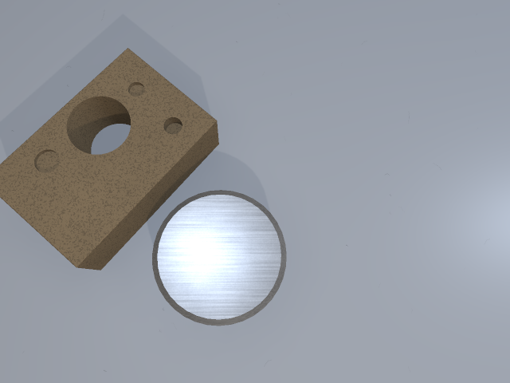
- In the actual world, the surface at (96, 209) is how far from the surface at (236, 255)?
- ~90mm
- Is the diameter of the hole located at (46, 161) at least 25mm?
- No
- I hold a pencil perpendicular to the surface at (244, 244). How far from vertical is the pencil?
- ~0 deg
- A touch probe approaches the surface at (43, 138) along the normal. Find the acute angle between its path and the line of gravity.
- ~0 deg
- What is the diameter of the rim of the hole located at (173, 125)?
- ~12mm
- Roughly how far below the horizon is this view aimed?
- ~76 deg
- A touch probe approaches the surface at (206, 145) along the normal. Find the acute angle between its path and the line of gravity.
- ~90 deg
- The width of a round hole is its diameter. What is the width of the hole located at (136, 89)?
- ~11mm
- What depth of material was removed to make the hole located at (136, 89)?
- ~4mm
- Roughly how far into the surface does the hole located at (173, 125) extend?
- ~9mm
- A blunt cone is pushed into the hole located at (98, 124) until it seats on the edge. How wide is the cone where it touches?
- ~40mm
